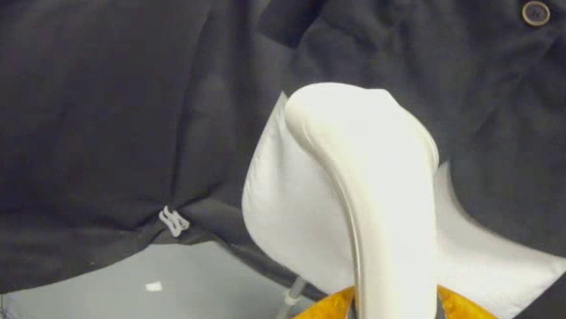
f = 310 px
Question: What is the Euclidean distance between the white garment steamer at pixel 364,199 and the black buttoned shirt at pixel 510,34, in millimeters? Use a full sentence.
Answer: The segment joining the white garment steamer at pixel 364,199 and the black buttoned shirt at pixel 510,34 has a length of 183 millimeters.

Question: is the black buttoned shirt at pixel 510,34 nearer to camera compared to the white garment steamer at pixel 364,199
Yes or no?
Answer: no

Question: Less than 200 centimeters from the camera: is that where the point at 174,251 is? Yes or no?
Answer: yes

